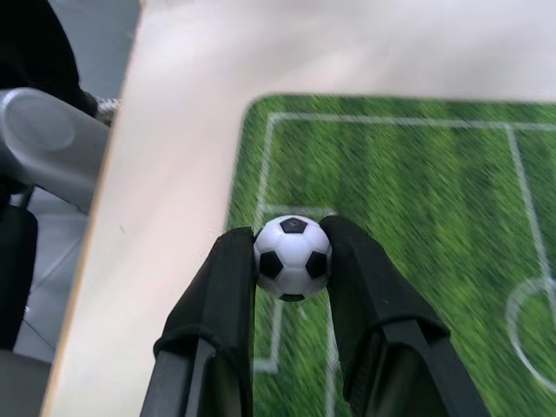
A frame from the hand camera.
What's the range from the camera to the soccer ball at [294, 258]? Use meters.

That's 0.083m.

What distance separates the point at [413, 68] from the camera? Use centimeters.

Close to 15.4cm.

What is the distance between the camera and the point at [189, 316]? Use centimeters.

Depth: 6.3cm.

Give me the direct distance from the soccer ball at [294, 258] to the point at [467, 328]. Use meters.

Around 0.072m.

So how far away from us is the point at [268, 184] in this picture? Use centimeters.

13.8cm from the camera.

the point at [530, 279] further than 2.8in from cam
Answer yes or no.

Yes

